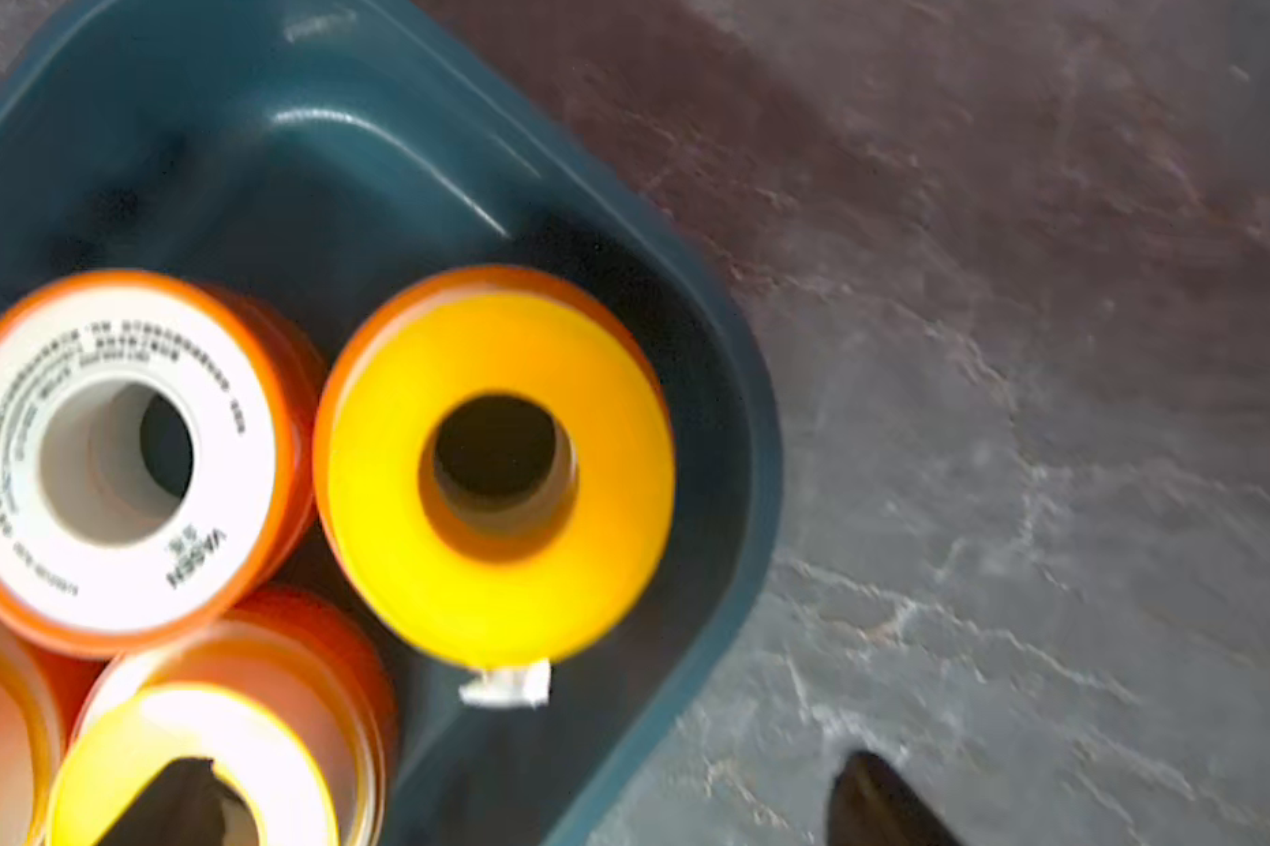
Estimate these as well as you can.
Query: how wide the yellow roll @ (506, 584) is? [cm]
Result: Around 6 cm
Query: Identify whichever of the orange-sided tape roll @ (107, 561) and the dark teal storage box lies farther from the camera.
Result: The dark teal storage box
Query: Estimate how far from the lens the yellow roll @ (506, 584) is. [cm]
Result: Around 15 cm
